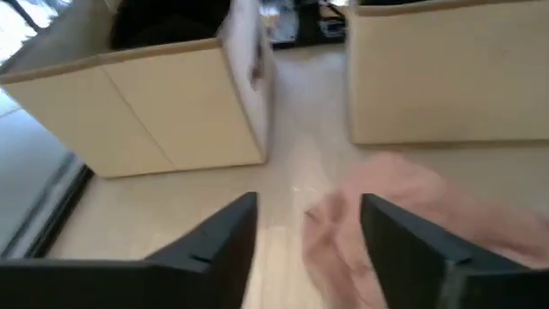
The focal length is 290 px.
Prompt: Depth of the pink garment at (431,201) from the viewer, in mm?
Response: Somewhere near 247 mm.

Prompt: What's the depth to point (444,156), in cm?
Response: Roughly 40.5 cm.

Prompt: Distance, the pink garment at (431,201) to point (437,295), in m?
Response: About 0.213 m apart.

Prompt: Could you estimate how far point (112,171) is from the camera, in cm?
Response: It's about 47.9 cm away.

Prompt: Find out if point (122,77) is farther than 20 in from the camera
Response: No.

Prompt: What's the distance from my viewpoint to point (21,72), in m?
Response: 0.333 m.

